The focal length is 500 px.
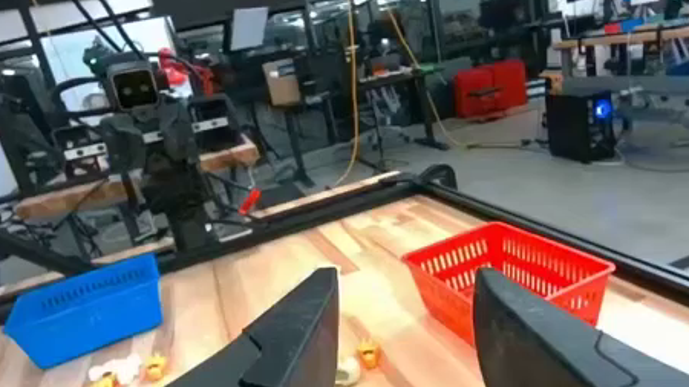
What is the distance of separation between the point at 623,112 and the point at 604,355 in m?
3.970

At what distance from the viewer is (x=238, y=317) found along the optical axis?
545 millimetres

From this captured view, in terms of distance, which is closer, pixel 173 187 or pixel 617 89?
pixel 173 187

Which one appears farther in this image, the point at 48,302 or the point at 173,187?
the point at 173,187

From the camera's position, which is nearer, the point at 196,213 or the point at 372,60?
the point at 196,213

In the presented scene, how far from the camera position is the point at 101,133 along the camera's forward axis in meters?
0.523

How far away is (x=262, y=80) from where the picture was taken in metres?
4.395

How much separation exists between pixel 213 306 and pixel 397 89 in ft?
15.006

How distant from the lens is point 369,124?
4.899 metres

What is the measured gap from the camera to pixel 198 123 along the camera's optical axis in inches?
22.56

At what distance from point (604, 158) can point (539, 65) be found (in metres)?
2.188

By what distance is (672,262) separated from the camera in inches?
77.94

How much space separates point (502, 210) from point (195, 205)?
0.426m

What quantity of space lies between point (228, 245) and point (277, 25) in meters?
4.042

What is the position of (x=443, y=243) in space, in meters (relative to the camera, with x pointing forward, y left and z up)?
(0.473, -0.094, -0.048)

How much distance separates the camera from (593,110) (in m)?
3.290

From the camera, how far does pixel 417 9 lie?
4822 millimetres

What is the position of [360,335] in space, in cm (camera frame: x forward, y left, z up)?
(45.3, -1.5, -13.0)

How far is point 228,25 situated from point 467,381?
14.124 feet

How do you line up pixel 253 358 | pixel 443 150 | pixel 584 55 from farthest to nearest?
pixel 443 150
pixel 584 55
pixel 253 358

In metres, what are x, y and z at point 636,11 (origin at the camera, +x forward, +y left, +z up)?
(2.802, -1.667, 1.042)

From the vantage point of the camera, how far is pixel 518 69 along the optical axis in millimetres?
5207

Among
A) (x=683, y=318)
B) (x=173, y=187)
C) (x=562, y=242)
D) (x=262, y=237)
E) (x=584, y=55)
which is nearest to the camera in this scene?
(x=683, y=318)
